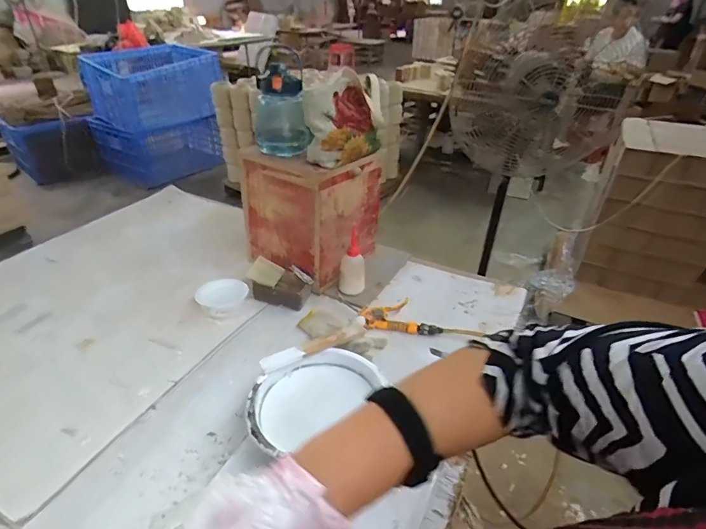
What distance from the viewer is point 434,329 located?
91.0 cm

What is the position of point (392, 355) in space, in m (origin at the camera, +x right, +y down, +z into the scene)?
(0.083, 0.190, 0.879)

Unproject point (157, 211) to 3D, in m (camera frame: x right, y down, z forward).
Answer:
(-0.649, -0.177, 1.391)

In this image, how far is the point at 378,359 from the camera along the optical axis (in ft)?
2.875

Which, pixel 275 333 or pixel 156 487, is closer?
pixel 156 487

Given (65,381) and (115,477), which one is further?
(65,381)

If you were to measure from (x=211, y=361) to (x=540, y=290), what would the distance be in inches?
63.30

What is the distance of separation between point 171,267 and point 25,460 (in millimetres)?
594

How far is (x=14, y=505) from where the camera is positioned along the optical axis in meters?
0.593

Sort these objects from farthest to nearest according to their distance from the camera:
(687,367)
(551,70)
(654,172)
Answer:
(654,172) → (551,70) → (687,367)

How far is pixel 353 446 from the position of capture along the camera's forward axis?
297 millimetres

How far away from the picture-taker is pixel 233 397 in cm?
76.6

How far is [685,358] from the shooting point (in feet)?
0.755

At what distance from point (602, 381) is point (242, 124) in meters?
2.769

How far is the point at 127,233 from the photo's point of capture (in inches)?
51.52

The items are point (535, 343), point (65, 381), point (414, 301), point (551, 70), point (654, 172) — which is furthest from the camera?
point (654, 172)

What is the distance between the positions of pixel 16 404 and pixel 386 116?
8.380 ft

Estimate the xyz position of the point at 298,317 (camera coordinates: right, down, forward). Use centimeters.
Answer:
(-12.3, 12.1, 95.3)

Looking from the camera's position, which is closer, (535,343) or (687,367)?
(687,367)

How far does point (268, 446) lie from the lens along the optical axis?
59.4 centimetres

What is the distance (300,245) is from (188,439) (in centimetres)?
48.0

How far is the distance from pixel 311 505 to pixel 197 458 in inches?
19.09

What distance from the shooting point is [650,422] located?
23.4cm
